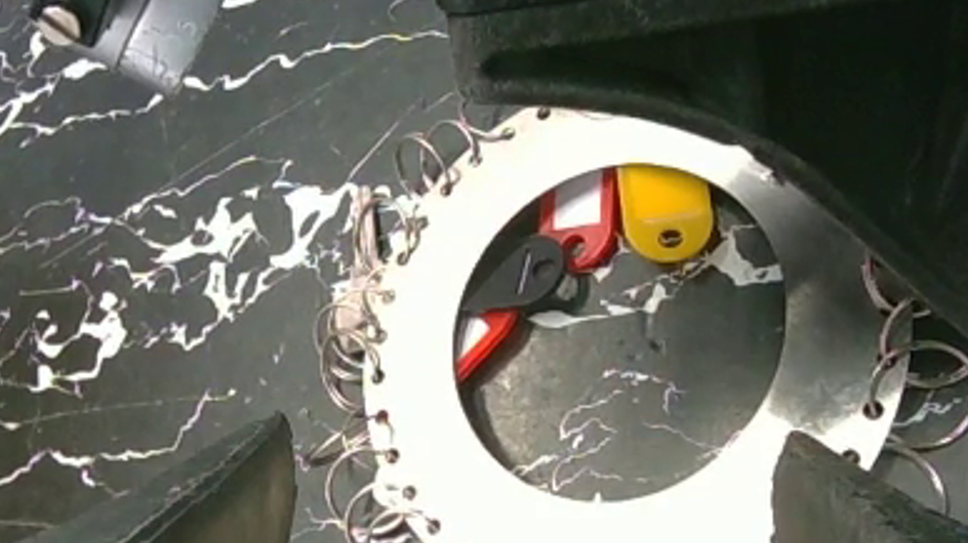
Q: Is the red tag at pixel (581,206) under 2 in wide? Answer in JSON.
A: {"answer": true}
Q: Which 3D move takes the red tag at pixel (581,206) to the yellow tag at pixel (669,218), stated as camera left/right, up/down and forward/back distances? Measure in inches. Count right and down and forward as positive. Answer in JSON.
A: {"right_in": 0.8, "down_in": 0.2, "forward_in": -0.7}
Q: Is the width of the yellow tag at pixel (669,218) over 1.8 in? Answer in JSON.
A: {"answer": false}
